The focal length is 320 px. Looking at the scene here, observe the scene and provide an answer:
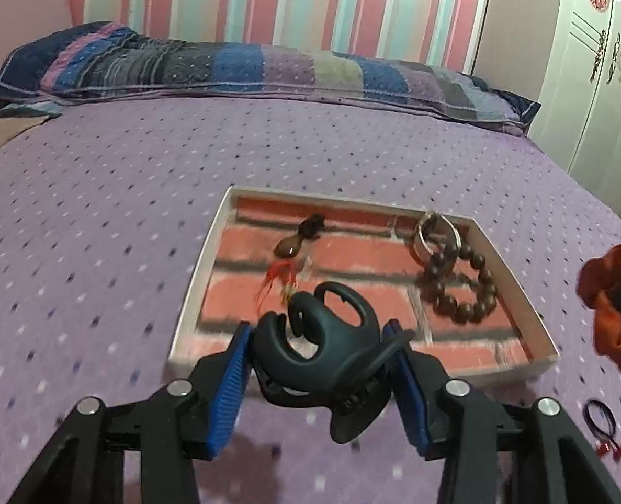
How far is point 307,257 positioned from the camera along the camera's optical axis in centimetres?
35.0

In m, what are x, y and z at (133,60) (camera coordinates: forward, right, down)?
(0.844, -0.617, -0.652)

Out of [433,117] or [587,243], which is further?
[433,117]

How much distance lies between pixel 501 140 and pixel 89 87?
4.904 ft

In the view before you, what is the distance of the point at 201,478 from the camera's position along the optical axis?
0.161 meters

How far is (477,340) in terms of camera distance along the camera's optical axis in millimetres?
283

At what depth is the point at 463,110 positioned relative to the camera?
1.062m

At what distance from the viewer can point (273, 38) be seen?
4.422 feet

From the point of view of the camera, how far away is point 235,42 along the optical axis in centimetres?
133.3

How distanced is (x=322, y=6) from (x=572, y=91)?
1289 millimetres

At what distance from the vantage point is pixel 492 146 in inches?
33.87

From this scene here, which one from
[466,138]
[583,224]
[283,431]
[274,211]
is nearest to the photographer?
[283,431]

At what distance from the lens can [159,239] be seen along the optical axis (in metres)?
0.341

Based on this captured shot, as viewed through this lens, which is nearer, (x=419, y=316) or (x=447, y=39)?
(x=419, y=316)

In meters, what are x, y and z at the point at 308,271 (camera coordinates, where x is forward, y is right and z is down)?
(0.332, -0.002, 0.020)

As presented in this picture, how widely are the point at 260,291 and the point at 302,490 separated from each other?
0.182 meters

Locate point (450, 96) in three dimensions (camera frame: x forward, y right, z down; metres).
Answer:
(1.057, 0.539, -0.599)

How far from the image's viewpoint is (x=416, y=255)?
1.252 feet

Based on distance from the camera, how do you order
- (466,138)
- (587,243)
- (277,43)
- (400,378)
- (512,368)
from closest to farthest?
(400,378)
(512,368)
(587,243)
(466,138)
(277,43)

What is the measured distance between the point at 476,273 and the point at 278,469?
32.4 cm

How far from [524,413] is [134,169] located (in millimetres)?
567

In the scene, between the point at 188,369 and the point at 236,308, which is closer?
the point at 188,369

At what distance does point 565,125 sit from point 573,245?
1.134 meters
